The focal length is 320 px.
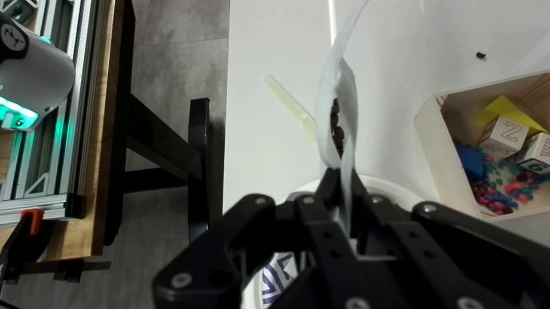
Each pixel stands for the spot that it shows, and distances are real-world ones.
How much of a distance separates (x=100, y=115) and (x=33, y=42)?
14.5 centimetres

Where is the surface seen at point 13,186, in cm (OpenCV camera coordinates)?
(-42.8, 5.0, 51.0)

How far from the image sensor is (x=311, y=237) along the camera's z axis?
0.319 feet

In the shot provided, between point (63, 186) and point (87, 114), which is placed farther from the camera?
point (87, 114)

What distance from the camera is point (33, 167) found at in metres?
0.518

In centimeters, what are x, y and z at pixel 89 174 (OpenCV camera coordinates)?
(-32.0, 3.3, 53.6)

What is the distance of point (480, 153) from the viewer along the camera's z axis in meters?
0.339

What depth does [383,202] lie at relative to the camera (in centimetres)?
12.7

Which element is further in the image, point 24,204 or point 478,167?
point 24,204

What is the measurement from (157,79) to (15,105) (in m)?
0.989

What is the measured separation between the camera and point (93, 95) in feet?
1.894

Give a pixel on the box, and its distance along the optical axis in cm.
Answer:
(444, 163), 31.8 cm

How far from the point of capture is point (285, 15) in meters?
0.444

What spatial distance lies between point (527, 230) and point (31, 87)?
0.690m

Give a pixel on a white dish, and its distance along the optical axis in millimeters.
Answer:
[389, 188], 337 millimeters

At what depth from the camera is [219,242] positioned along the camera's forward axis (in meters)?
0.100

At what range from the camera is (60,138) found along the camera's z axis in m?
0.530

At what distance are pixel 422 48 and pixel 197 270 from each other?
0.412m

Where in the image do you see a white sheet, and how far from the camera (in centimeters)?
(350, 116), 16.2 centimeters

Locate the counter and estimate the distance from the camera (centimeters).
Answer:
[257, 180], 37.6 centimeters
